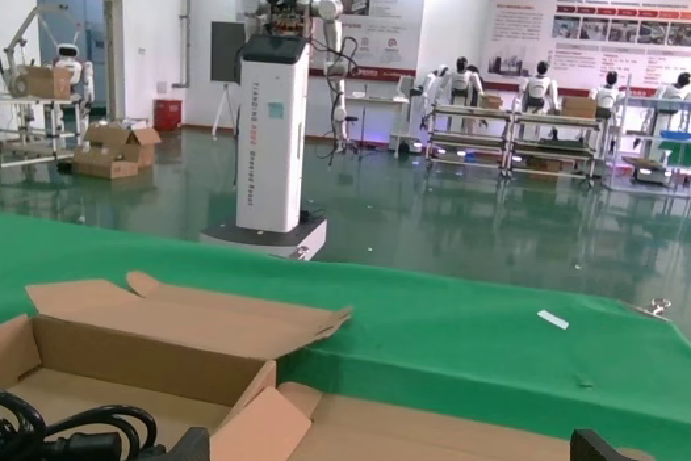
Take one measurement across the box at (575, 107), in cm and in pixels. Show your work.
Physical size ≈ 34.7 cm
Edges: (563, 106), (595, 109)
Size in pixels = √((595 - 563)² + (109 - 106)²) = 32 px
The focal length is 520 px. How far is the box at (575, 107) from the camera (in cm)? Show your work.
Distance from the camera = focal length × physical size / size in pixels = 520 × 34.7 / 32 = 563.9 cm
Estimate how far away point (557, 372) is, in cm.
54.2
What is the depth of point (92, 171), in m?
4.740
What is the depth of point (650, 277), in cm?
317.6
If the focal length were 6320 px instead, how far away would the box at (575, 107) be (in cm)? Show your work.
Distance from the camera = focal length × physical size / size in pixels = 6320 × 34.7 / 32 = 6853.3 cm
